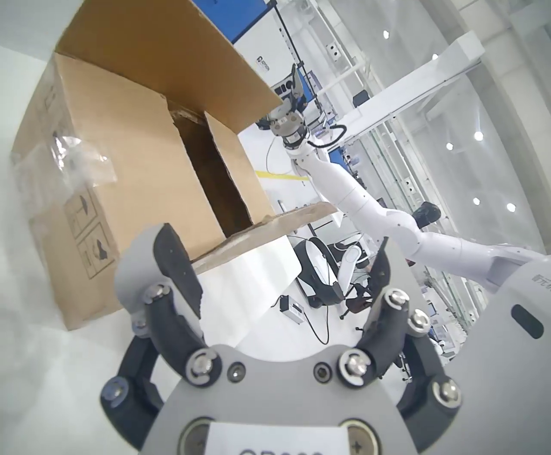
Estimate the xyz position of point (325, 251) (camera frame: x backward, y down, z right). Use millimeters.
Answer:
(-2285, 268, 506)

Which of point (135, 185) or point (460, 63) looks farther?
point (460, 63)

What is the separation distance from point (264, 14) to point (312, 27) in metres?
5.476

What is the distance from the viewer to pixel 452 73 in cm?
558.4

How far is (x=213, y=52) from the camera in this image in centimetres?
23.7

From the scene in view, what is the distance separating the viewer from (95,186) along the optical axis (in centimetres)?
15.2

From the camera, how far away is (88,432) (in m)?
0.181

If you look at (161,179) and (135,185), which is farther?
(161,179)

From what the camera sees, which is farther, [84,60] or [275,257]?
[275,257]

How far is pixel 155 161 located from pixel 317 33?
8.643m

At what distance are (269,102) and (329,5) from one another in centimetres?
913.5

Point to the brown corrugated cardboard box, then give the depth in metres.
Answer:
[108,171], 0.165 metres

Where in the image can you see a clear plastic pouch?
(69,160)

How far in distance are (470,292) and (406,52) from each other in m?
8.640

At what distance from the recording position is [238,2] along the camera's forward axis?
79.93 inches

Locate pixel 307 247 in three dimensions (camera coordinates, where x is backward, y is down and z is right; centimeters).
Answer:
(-205.2, 19.3, 27.5)

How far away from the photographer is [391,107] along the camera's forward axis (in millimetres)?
6424

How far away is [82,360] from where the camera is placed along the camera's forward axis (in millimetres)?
208

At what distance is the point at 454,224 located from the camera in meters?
7.713
